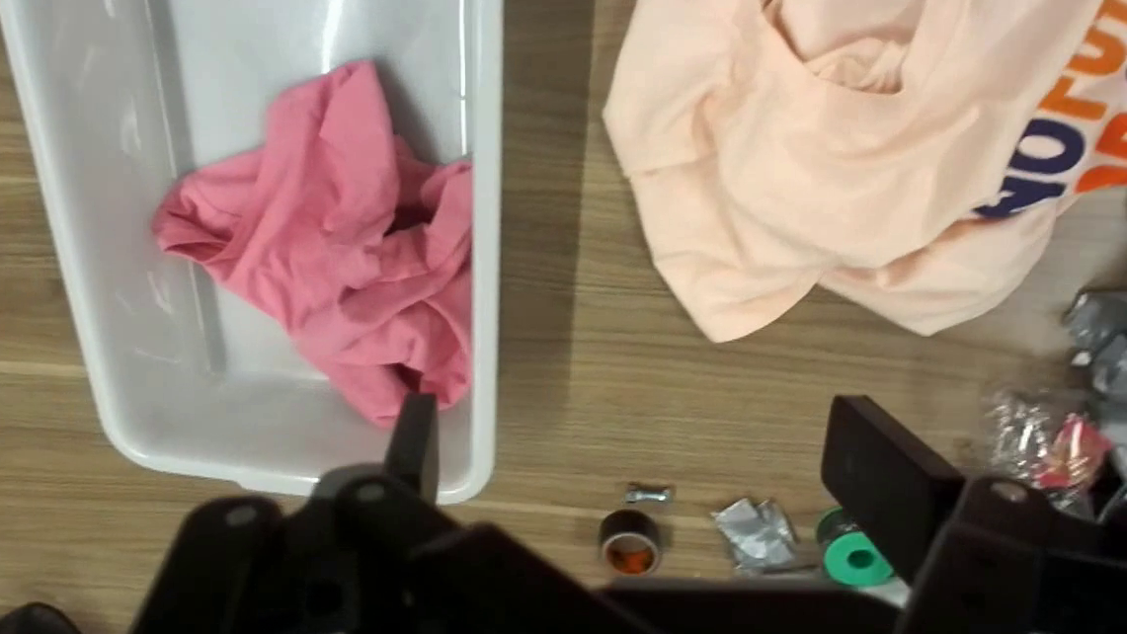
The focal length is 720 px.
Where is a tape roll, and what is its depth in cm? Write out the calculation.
Position in the image: (628, 529)
Opposite edges: (599, 542), (661, 542)
Apparent span = 661 - 599 = 62 px
Physical span: about 4.9 cm
Depth = focal length * physical span / apparent span = 720 * 4.9 / 62 = 56.9 cm
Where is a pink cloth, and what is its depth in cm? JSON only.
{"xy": [321, 223], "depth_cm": 48.3}
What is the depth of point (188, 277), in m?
0.549
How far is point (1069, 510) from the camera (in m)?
0.479
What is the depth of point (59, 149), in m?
0.424
